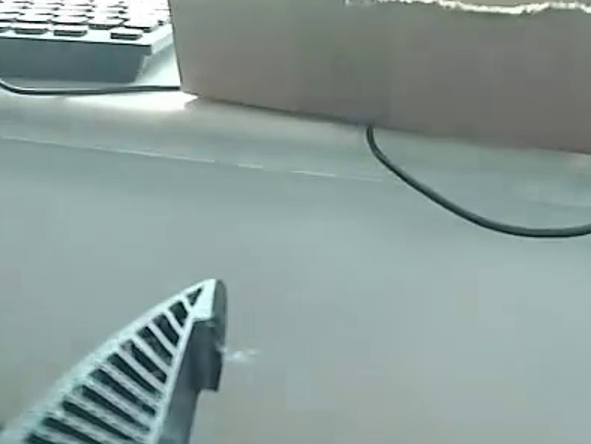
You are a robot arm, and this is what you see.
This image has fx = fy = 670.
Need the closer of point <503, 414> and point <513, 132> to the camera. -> point <513, 132>
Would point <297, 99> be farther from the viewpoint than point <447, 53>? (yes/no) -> Yes
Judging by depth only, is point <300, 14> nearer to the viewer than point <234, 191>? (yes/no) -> Yes
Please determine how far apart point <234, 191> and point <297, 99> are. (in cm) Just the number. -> 8.5
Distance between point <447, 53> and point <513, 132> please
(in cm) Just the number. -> 4.4
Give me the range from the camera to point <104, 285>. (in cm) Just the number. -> 40.3
